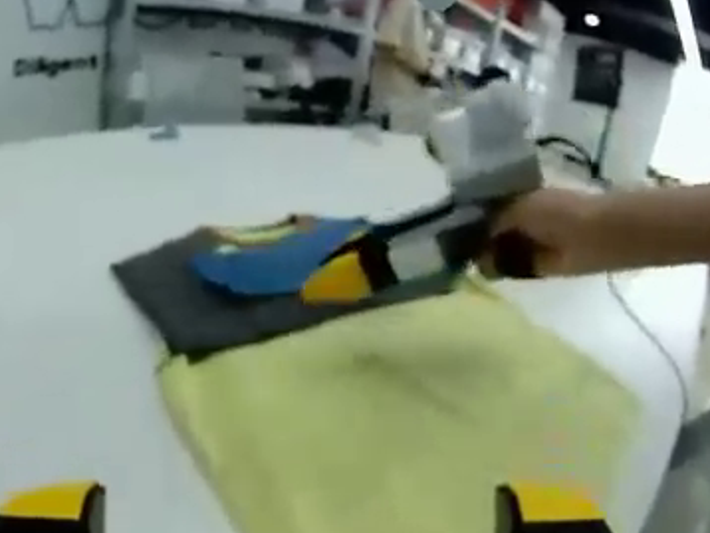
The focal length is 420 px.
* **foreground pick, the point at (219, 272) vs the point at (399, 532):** The point at (399, 532).
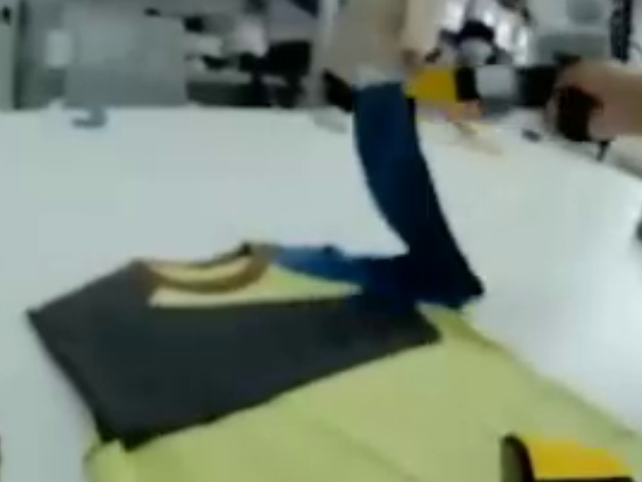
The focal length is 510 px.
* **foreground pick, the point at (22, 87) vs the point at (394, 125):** The point at (394, 125).
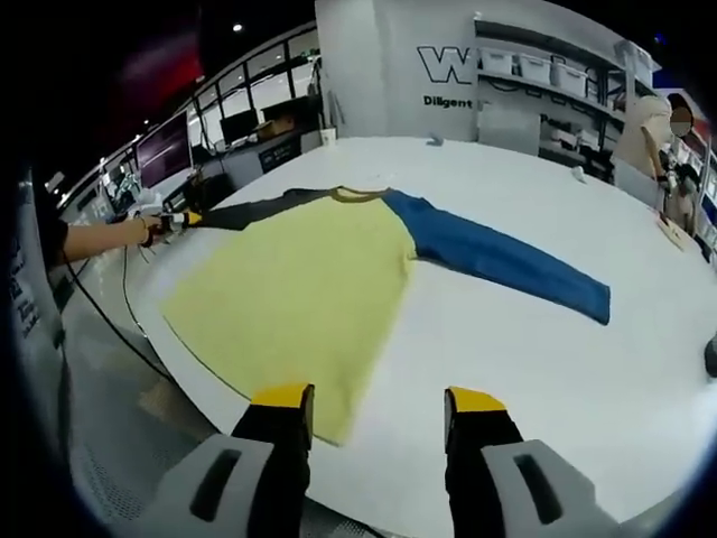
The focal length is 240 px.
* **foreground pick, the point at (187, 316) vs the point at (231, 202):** The point at (187, 316).
